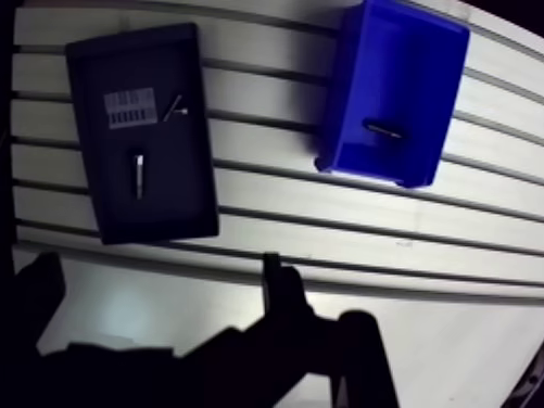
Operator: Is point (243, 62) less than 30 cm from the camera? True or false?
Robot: False
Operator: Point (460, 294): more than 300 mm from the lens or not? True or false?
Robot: True
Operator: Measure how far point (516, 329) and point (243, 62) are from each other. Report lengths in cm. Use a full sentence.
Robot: The distance of point (516, 329) from point (243, 62) is about 54.5 cm.
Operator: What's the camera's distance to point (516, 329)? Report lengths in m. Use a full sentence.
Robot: From the viewpoint of this photo, point (516, 329) is 0.543 m away.
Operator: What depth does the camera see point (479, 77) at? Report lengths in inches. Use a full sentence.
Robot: Point (479, 77) has a depth from the camera of 16.3 in.
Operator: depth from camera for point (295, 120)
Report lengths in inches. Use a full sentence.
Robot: Point (295, 120) lies at roughly 16.2 in from the camera.
